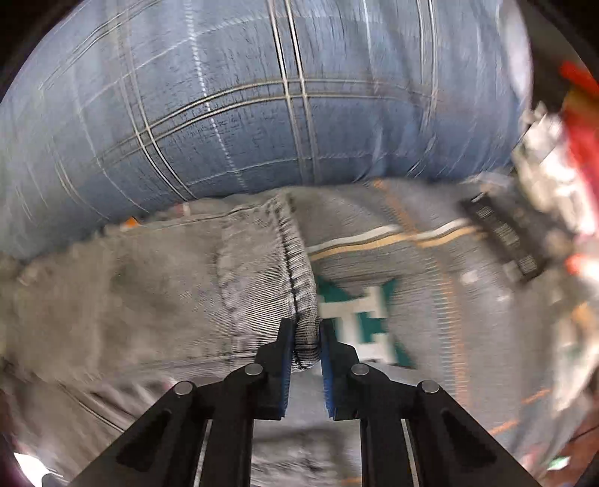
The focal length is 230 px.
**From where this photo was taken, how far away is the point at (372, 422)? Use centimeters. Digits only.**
5.2

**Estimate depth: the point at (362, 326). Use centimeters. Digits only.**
16.2

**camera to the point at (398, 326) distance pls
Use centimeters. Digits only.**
16.0

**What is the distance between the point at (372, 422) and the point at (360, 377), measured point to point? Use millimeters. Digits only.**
21

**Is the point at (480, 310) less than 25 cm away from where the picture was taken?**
Yes

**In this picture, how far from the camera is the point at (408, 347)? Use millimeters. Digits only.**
152

